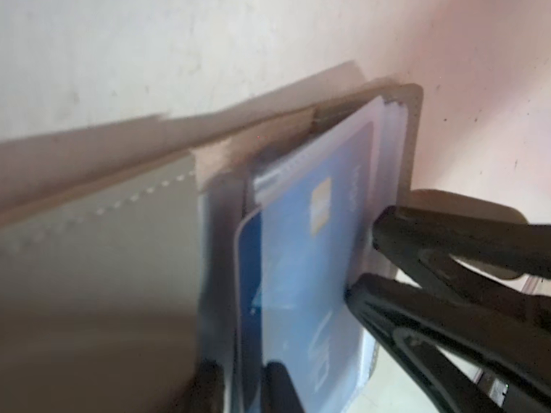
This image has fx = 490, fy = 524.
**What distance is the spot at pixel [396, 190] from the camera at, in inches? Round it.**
6

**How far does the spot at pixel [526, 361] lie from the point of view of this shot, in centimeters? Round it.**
12

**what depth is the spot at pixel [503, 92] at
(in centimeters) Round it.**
27

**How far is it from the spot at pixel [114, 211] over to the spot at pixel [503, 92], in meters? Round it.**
0.25

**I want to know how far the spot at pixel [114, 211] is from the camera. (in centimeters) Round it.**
7

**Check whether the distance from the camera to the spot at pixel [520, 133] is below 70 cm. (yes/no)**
Yes

